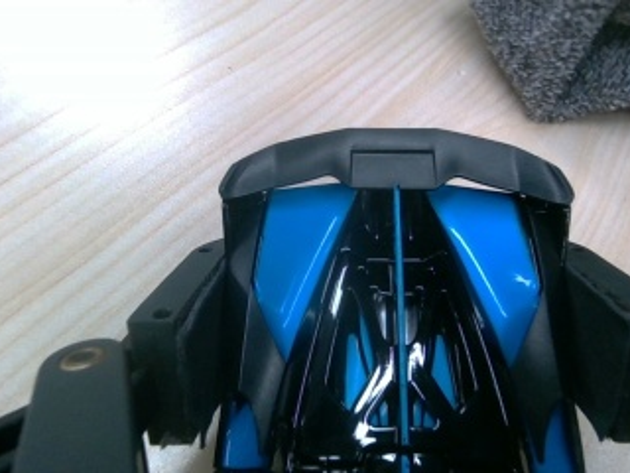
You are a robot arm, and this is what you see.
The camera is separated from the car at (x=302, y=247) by 3.0 in.
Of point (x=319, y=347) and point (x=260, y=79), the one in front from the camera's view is point (x=319, y=347).
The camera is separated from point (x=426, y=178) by 2.9 in.
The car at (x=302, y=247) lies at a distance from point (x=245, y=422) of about 1.2 in.
